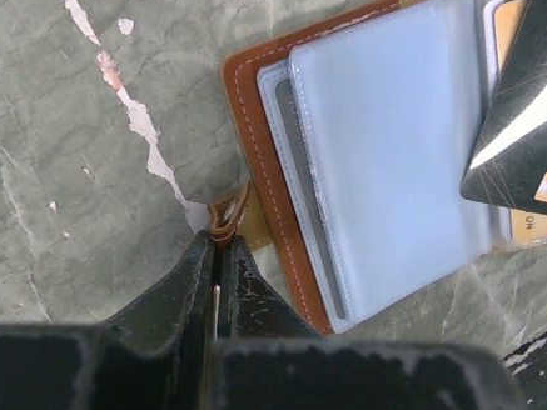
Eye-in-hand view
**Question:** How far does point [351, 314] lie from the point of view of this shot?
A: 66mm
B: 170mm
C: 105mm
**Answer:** B

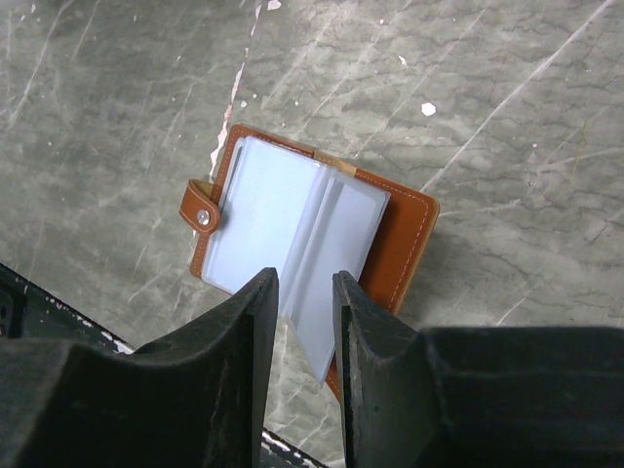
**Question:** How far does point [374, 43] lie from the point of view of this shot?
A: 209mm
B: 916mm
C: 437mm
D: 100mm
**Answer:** A

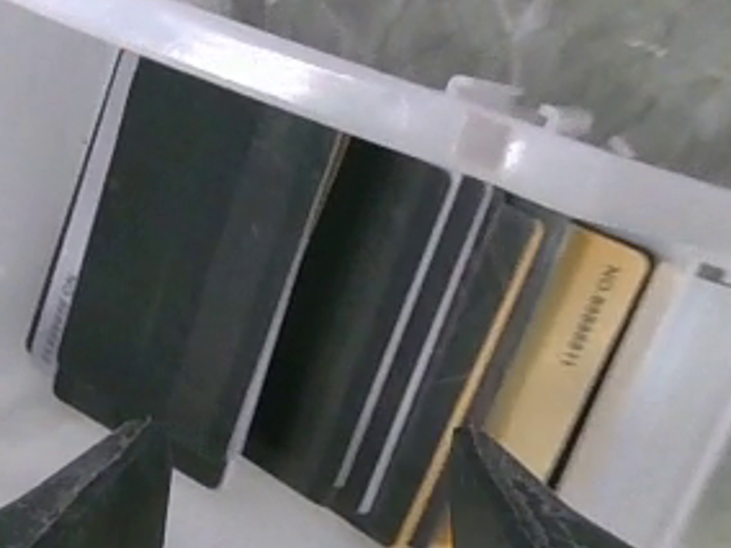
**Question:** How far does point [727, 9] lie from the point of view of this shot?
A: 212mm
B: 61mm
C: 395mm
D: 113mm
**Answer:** A

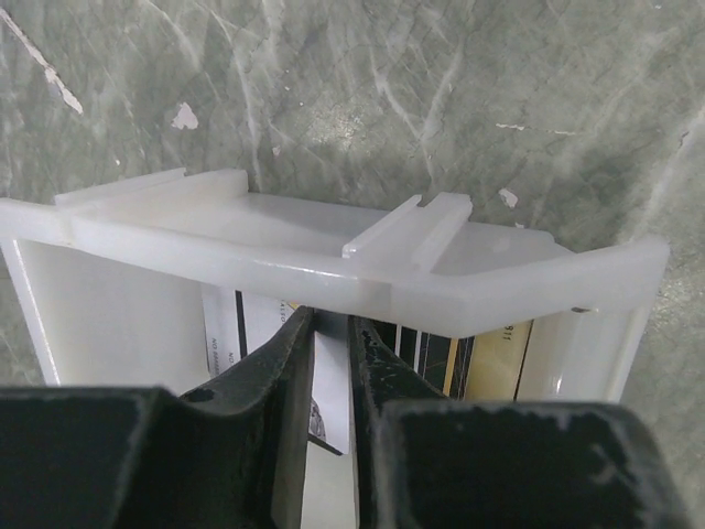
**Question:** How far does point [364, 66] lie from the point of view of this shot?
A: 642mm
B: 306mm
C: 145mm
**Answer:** C

